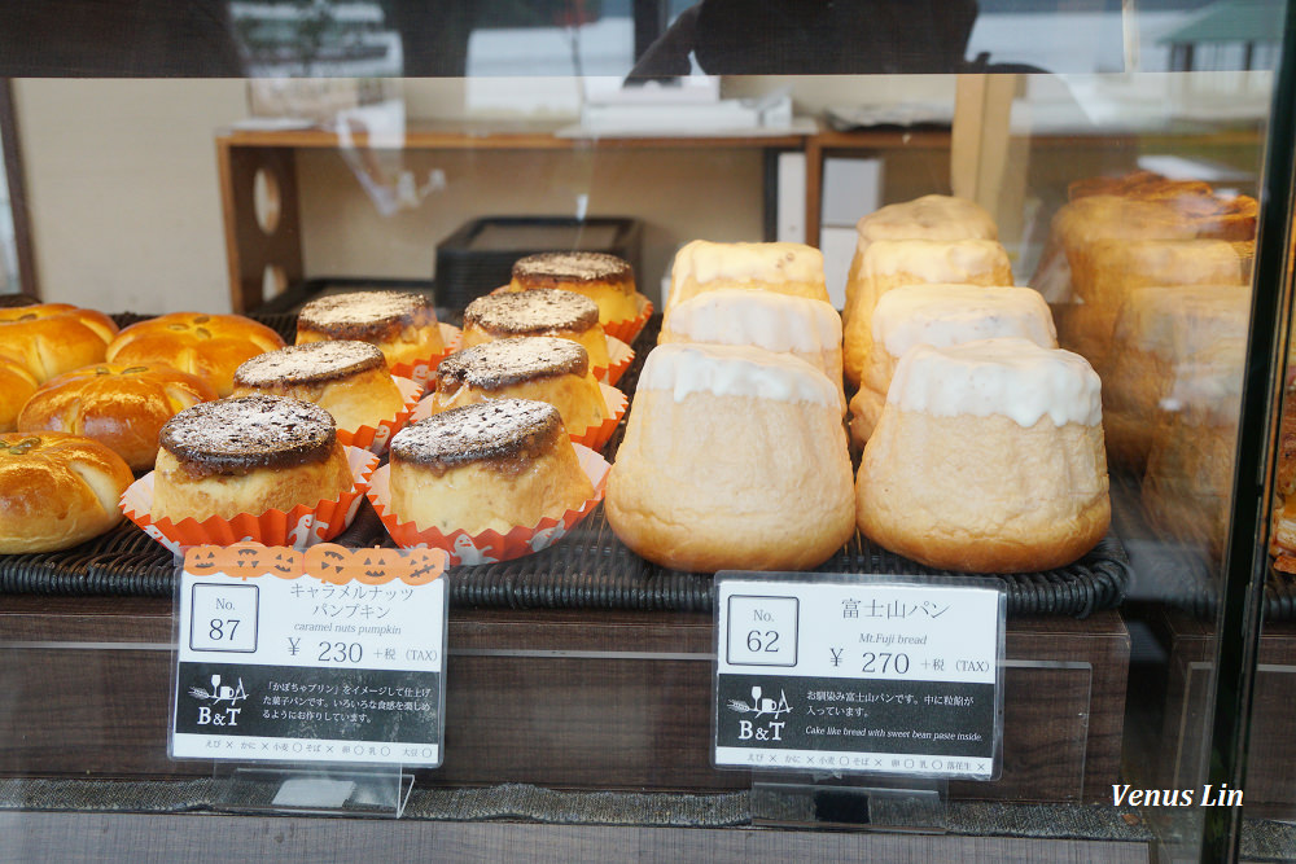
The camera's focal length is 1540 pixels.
### Is the mt. fuji bread near <988, 460> more than 4 cm wide, edge to edge?
yes

### What is the distance between the camera and the halloween pumpkin border strip in centimetres? Number only.
55.4

### Out of the white price card near <858, 674> and the golden brown bread roll near <485, 469>, which one is the farther away?
golden brown bread roll

